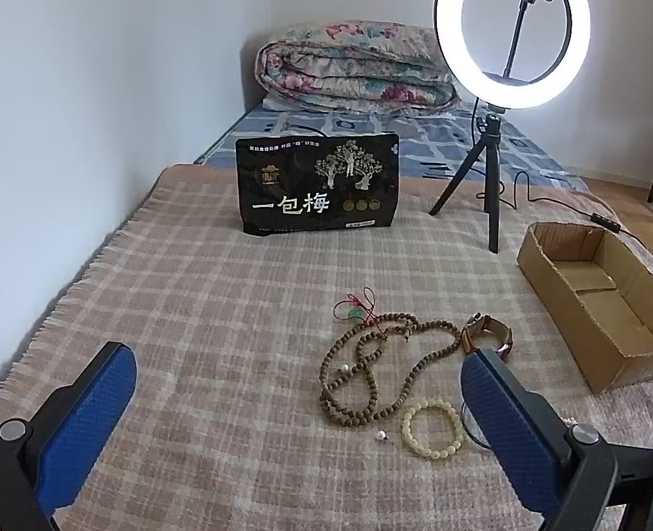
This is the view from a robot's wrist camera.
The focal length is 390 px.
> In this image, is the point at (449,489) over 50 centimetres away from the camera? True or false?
False
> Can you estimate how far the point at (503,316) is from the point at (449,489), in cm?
About 23.2 centimetres
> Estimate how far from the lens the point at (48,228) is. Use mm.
About 401 millimetres
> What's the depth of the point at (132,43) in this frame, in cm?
About 51.9 centimetres
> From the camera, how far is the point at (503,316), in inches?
About 17.1 inches
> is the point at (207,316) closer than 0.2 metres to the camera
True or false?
False
